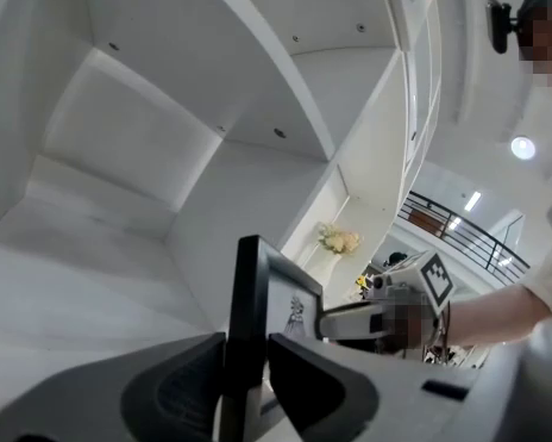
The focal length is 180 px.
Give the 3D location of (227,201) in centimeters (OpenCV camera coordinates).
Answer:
(-6.7, -2.8, 24.5)

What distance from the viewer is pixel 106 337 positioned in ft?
0.30

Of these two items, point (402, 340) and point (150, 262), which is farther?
point (150, 262)

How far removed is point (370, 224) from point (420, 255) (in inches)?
24.80

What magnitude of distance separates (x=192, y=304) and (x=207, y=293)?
0.03m

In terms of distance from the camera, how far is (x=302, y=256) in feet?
2.71

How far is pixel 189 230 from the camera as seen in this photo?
0.27 metres

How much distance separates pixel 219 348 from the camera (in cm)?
8.0

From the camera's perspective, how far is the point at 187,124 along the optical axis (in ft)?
0.92

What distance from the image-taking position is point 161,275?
0.21 meters

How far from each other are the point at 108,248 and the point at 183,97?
230 mm

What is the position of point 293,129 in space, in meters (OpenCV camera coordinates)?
(0.017, -0.087, 0.165)

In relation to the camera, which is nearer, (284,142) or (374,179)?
(284,142)

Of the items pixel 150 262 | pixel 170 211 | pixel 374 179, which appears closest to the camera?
pixel 150 262

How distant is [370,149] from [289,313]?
0.53 meters

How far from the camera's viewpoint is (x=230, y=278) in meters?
0.20

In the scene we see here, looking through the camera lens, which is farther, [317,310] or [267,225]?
[267,225]

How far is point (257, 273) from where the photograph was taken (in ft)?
0.33

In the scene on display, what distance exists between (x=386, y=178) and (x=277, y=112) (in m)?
0.55

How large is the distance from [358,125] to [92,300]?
0.33m

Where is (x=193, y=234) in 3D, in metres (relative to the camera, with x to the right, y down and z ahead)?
(-0.130, 0.019, 0.264)

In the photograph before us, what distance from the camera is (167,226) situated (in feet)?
1.01

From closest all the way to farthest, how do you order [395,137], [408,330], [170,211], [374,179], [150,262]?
[408,330]
[150,262]
[170,211]
[395,137]
[374,179]
